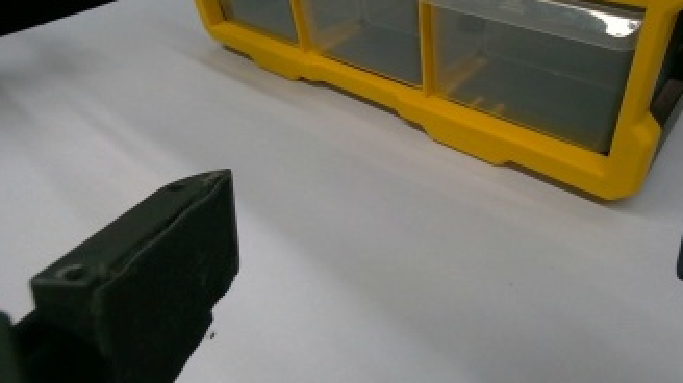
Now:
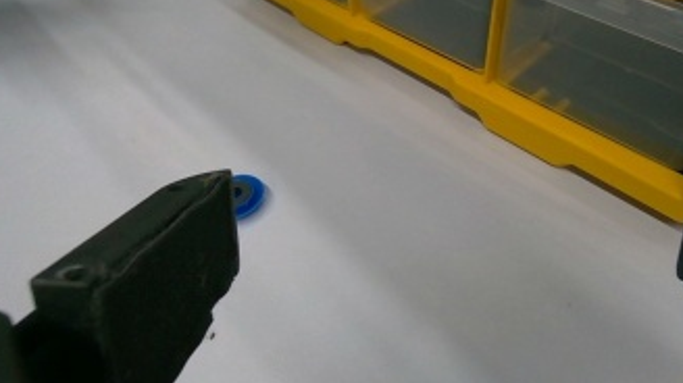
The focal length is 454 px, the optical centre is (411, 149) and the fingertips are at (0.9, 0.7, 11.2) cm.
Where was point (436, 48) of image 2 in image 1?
[381, 73]
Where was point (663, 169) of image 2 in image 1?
[587, 153]
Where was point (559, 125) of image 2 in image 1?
[495, 127]
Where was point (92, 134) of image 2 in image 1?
[57, 180]
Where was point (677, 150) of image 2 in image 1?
[597, 134]
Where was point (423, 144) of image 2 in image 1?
[373, 159]
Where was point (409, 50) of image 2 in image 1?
[357, 77]
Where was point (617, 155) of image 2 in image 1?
[547, 146]
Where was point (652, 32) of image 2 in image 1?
[546, 25]
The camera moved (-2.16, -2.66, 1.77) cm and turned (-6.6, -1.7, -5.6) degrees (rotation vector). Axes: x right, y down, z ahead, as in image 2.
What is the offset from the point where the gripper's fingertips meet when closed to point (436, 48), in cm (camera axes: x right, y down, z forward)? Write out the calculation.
In image 1: (381, 73)
Lens distortion: small
With the camera's turn undone = (381, 73) rotated by (6.6, 1.7, 5.6) degrees = (404, 16)
Parallax in x = 404 - 436 = -32 px
Pixels from centre = 404 - 411 = -7 px
Depth = (focal length × move right - pixels from centre × move ahead) / parallax = (454 × (-2.16) - (-7) × 1.77) / (-32) = (-980.64 - (-12.39)) / (-32) = -968.25 / (-32) = 30.3 cm
Right of the camera = (x - centre x) × depth / focal length = (436 - 411) × 30.3 / 454 = 1.7 cm
Down from the camera = (y - centre y) × depth / focal length = (48 - 149) × 30.3 / 454 = -6.7 cm
Offset = (right, down, depth) - fingertips = (1.7, -6.7, 30.3) - (0.9, 0.7, 11.2) = (0.8, -7.4, 19.1) cm
Would closing now pinch that exact spot? no
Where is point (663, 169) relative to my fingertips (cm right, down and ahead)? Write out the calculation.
In image 1: (587, 153)
Lens distortion: small
With the camera's turn undone = (587, 153) rotated by (6.6, 1.7, 5.6) degrees = (605, 118)
Parallax in x = 605 - 663 = -58 px
Pixels from centre = 605 - 411 = 194 px
Depth = (focal length × move right - pixels from centre × move ahead) / parallax = (454 × (-2.16) - 194 × 1.77) / (-58) = (-980.64 - 343.38) / (-58) = -1324.02 / (-58) = 22.8 cm
Right of the camera = (x - centre x) × depth / focal length = (663 - 411) × 22.8 / 454 = 12.7 cm
Down from the camera = (y - centre y) × depth / focal length = (169 - 149) × 22.8 / 454 = 1.0 cm
Offset = (right, down, depth) - fingertips = (12.7, 1.0, 22.8) - (0.9, 0.7, 11.2) = (11.8, 0.3, 11.6) cm
Would closing now pinch that exact spot? no
